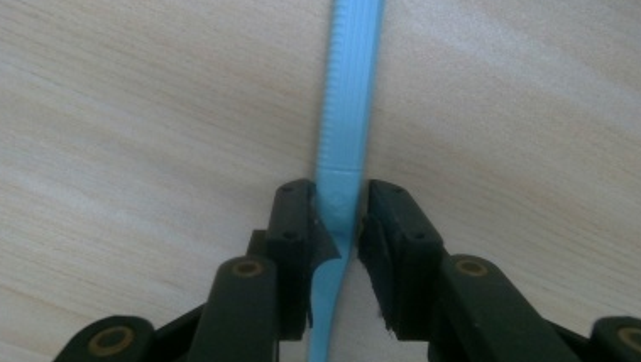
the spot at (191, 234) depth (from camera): 4.3 in.
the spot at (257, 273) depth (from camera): 2.5 in.
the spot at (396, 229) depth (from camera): 2.9 in.
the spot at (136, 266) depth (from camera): 4.4 in.
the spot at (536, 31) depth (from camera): 3.8 in.
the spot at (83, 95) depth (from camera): 3.8 in.
